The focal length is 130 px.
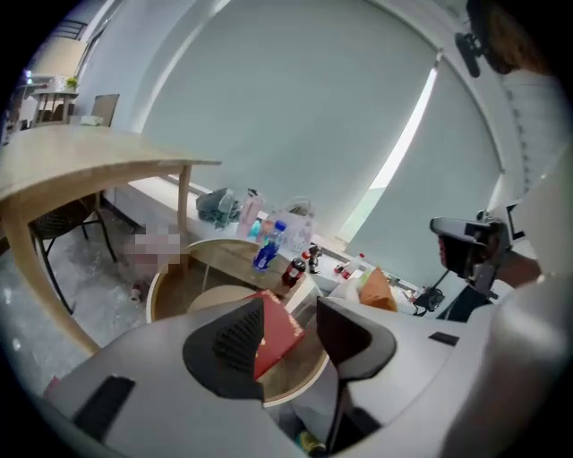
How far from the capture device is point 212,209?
687mm

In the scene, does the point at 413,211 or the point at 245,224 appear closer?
the point at 245,224

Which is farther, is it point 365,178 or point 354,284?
point 365,178

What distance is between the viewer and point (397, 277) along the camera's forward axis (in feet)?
3.574

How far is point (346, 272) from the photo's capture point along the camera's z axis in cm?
80.7

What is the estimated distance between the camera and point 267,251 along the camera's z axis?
0.475m

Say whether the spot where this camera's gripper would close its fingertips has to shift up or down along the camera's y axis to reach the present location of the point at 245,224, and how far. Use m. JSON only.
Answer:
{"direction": "up", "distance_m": 0.085}

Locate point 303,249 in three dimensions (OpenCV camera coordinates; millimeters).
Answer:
(97, 124, 867)

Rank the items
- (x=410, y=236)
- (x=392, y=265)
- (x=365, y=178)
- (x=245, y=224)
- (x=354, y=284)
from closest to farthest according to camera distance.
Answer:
(x=354, y=284) → (x=245, y=224) → (x=365, y=178) → (x=410, y=236) → (x=392, y=265)

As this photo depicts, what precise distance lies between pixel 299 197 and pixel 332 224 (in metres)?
0.327

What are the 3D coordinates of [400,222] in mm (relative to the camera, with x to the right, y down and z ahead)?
(856, -60, 855)

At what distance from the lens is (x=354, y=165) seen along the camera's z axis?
752 mm

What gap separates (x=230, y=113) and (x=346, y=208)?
0.972 m

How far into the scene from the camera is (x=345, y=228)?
1.016 meters

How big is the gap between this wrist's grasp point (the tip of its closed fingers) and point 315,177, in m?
0.807

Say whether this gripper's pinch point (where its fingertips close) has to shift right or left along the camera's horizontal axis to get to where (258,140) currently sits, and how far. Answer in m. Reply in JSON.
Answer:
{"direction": "left", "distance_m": 0.186}

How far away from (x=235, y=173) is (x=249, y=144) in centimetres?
19.7

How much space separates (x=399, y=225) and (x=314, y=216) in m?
0.680

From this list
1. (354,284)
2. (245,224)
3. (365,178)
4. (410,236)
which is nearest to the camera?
(354,284)

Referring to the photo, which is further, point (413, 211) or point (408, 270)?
point (408, 270)

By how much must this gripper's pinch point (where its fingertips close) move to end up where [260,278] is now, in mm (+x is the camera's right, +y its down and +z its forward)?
(-121, 148, 425)

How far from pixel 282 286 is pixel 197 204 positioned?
631mm

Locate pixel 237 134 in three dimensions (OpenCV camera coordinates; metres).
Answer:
(-0.305, -0.579, 0.688)

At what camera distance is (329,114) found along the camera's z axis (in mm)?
627

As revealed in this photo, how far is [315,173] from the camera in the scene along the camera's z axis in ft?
2.590

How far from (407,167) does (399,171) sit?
0.079 meters

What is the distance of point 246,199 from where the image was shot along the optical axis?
2.072ft
